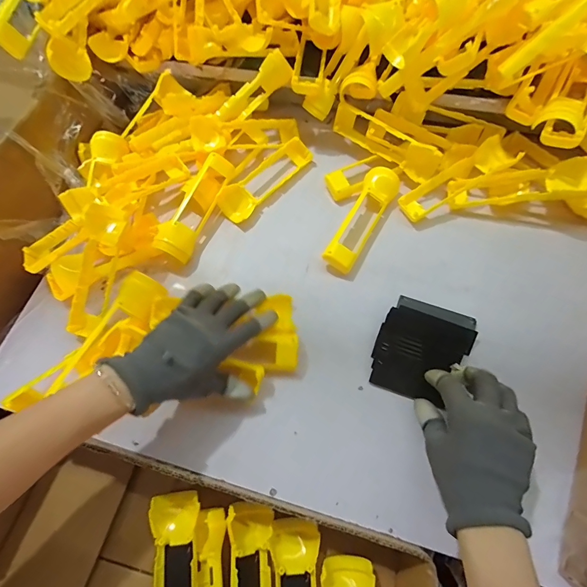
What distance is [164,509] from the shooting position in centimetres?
36.8

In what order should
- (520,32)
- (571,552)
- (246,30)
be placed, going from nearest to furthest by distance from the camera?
(571,552)
(520,32)
(246,30)

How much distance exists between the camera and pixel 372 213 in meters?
0.50

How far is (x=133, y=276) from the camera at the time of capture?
40.4cm

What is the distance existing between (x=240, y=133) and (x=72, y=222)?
0.28 m

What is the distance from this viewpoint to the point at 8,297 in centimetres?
46.0

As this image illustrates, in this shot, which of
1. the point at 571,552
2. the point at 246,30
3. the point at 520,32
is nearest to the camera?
the point at 571,552

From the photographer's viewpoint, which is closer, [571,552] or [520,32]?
[571,552]

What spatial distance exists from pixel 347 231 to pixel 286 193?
0.12 meters

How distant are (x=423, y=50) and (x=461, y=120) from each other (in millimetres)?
134

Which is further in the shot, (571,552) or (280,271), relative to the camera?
(280,271)

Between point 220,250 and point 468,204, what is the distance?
13.86 inches

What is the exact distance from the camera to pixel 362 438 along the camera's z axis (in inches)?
14.93

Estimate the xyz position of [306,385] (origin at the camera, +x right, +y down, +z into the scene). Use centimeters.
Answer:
(1.5, 10.8, 40.4)

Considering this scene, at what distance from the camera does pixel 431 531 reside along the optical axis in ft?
1.08

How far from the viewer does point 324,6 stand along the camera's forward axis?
0.45 m

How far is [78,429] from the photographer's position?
0.28 meters

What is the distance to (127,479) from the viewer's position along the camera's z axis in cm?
38.3

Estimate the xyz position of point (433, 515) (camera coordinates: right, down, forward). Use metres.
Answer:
(0.135, 0.214, 0.334)

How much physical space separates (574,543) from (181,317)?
0.42 m

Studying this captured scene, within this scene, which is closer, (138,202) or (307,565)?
(307,565)

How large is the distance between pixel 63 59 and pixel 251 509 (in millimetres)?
617

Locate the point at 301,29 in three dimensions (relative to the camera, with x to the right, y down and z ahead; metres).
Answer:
(0.012, -0.399, 0.522)
